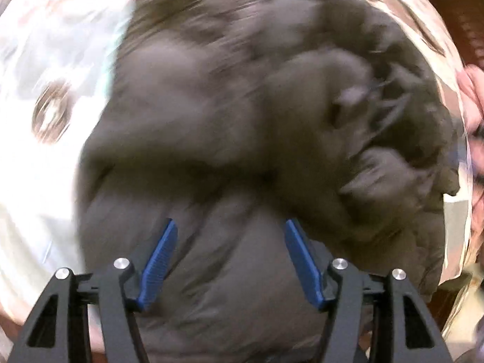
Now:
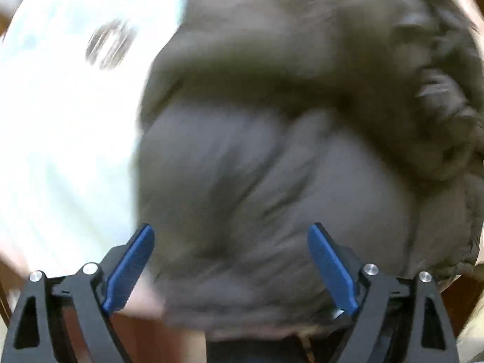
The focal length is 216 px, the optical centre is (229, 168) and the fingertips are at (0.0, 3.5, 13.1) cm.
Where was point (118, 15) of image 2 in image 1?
[61, 79]
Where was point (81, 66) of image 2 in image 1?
[26, 137]
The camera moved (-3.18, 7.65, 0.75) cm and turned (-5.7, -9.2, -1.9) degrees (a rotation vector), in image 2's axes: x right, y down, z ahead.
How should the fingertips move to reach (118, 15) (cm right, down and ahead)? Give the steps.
Match in image 1: (61, 79)
Lens distortion: too large to triangulate
Estimated depth ≈ 18.3 cm
Right of the camera ≈ -13.2 cm
Down from the camera ≈ -18.2 cm
Offset = (right, down, depth) − fingertips = (-13.2, -18.2, 18.3) − (0.0, 3.5, 13.1) = (-13.2, -21.7, 5.2) cm
Between the fingers? no
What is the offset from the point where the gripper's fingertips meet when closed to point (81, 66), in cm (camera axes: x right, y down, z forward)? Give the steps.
Match in image 1: (26, 137)
Lens distortion: too large to triangulate
Estimated depth ≈ 18.0 cm
Right of the camera ≈ -16.8 cm
Down from the camera ≈ -11.5 cm
Offset = (right, down, depth) − fingertips = (-16.8, -11.5, 18.0) − (0.0, 3.5, 13.1) = (-16.8, -15.0, 4.9) cm
Between the fingers? no
